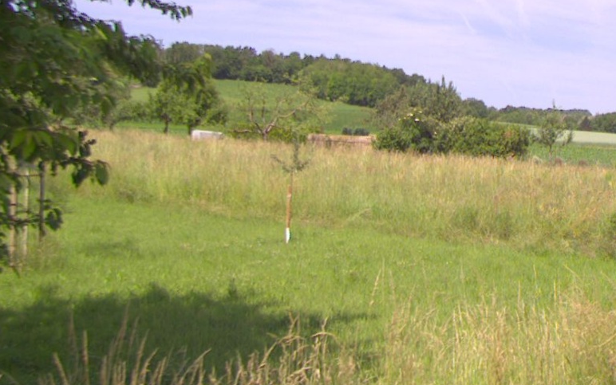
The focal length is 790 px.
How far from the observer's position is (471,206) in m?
18.1

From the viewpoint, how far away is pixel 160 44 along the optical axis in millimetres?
5228

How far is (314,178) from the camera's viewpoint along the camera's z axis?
24.5 meters

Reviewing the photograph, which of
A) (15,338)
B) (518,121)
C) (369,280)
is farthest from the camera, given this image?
(518,121)

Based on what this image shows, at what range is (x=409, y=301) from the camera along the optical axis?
11.5 metres

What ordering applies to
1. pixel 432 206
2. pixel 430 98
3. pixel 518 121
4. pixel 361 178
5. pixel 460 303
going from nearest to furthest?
pixel 460 303 → pixel 432 206 → pixel 361 178 → pixel 518 121 → pixel 430 98

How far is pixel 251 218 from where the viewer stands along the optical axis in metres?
20.7

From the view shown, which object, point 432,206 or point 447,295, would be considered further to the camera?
point 432,206

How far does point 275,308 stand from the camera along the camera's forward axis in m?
11.3

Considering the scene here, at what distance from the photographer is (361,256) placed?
1496 cm

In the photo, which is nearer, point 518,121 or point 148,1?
point 148,1

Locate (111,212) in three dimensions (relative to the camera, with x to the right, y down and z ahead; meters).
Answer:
(-5.00, 0.50, 21.80)

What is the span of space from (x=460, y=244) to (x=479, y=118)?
34.2 metres

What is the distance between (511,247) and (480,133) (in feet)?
111

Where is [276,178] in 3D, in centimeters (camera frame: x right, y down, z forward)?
(-77, -34, 2119)

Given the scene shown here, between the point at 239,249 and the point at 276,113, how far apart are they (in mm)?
34888

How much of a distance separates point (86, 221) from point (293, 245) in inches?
240

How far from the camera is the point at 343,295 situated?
38.8 feet

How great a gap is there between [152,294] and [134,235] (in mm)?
5977

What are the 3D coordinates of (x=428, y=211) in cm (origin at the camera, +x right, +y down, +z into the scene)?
(294, 46, 1916)

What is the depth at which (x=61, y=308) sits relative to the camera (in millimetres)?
11191

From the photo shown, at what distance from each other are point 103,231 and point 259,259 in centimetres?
489

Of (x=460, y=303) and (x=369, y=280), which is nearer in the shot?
(x=460, y=303)
